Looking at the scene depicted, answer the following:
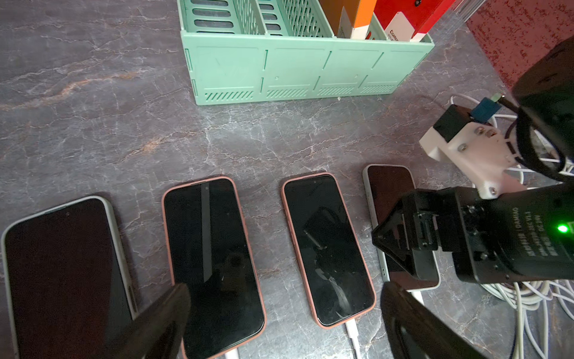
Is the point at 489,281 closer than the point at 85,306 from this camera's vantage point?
Yes

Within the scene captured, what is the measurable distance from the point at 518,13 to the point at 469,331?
686 mm

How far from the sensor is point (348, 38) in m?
0.251

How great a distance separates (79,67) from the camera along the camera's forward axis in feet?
0.794

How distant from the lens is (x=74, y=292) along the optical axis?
16.3 cm

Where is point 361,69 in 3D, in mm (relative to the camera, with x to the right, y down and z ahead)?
(109, -143, 285)

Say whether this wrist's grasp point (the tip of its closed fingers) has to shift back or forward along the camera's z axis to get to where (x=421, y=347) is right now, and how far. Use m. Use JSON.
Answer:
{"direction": "back", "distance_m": 0.026}

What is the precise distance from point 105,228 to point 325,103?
30.4cm

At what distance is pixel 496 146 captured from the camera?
6.89 inches

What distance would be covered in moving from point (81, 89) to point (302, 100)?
0.900ft

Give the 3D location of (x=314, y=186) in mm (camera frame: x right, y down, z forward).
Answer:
(37, 10, 248)

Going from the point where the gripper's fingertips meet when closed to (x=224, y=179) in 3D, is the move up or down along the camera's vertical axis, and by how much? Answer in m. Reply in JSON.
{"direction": "up", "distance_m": 0.048}

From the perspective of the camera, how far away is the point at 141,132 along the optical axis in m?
0.232

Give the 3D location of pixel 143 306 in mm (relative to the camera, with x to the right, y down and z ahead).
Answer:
(-125, 106, 178)

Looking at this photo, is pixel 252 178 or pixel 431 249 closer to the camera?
pixel 431 249

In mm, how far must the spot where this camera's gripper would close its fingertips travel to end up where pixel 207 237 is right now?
131

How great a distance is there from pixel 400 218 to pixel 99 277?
271 mm

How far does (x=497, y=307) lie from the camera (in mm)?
259

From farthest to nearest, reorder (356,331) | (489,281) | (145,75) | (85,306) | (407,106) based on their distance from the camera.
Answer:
(407,106), (145,75), (356,331), (85,306), (489,281)

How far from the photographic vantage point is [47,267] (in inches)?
6.47

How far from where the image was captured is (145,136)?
232mm

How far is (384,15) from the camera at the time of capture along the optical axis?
11.34 inches

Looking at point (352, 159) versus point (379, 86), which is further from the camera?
point (379, 86)

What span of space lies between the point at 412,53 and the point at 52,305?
460mm

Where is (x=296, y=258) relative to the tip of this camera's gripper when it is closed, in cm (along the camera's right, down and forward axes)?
(1.3, 3.3, 12.8)

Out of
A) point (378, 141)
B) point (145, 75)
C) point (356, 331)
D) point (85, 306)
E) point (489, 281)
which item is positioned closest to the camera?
point (489, 281)

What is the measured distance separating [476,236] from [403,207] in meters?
0.050
